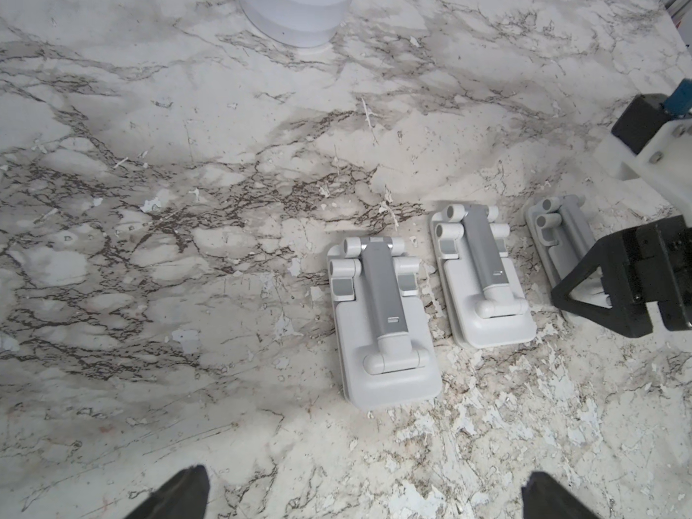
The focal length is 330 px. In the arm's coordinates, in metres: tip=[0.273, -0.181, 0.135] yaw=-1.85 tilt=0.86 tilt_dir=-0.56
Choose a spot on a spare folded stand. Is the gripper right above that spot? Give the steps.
Spare folded stand: at (381, 328)
Spot straight below the gripper: (299, 450)
Gap right in the picture ≈ 0.044 m
Gap up in the picture ≈ 0.070 m
Picture right, in the arm's axes = (cos(yaw), sin(yaw)) = (cos(-1.85), sin(-1.85)) = (-0.276, -0.961)
Picture up, in the arm's axes = (-sin(yaw), cos(yaw)) = (0.961, -0.276)
Move = gap right × picture right + gap up × picture up = 0.044 × (-0.276, -0.961) + 0.070 × (0.961, -0.276) = (0.055, -0.062) m
Target = tip + move = (0.273, -0.181) + (0.055, -0.062) = (0.328, -0.243) m
Length of the move = √(0.055² + (-0.062)²) = 0.083 m
Lined up (within 0.02 m)? 0.083 ≥ 0.02, so no
